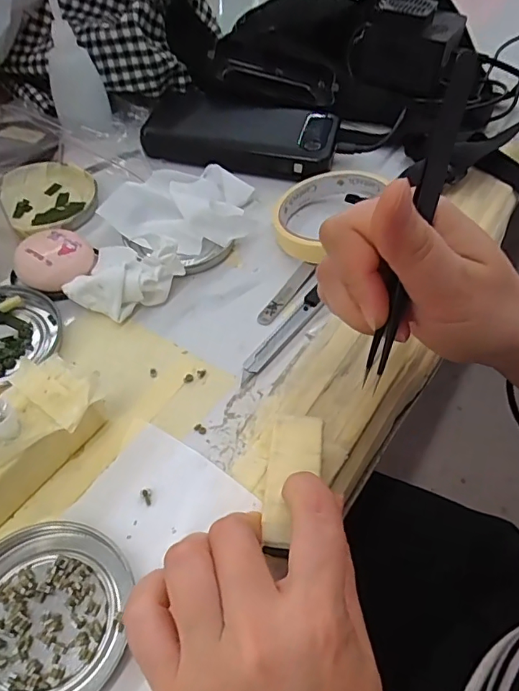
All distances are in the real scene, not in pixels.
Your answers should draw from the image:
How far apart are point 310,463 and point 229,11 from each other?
946 mm

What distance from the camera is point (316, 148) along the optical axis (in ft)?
1.302

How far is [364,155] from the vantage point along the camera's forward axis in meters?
0.424

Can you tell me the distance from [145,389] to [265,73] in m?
0.333

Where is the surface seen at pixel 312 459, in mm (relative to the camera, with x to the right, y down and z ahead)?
(26, 55, 233)

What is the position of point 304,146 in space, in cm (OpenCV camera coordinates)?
(3.5, -15.6, 40.1)

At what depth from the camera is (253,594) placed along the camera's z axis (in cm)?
16.9

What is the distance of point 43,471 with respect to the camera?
246 mm

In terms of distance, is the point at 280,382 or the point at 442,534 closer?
the point at 280,382

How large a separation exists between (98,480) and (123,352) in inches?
3.24

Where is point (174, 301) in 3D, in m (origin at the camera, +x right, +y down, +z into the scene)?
(-0.055, -0.028, 0.325)

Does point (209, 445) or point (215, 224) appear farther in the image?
point (215, 224)

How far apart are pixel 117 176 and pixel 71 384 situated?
0.221 meters

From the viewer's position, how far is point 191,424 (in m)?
0.273

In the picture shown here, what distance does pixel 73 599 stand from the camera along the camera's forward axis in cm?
21.4

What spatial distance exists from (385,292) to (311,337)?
0.362 feet

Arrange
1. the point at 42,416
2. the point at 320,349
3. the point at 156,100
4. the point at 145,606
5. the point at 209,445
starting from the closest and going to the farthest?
the point at 145,606 < the point at 42,416 < the point at 209,445 < the point at 320,349 < the point at 156,100

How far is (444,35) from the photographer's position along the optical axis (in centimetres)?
45.6

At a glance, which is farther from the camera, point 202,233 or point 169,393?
point 202,233

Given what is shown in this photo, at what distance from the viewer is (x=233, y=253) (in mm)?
357

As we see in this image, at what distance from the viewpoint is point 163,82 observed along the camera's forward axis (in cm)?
43.7

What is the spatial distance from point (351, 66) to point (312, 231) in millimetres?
197

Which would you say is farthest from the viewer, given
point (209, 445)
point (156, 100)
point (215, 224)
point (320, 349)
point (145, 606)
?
point (156, 100)
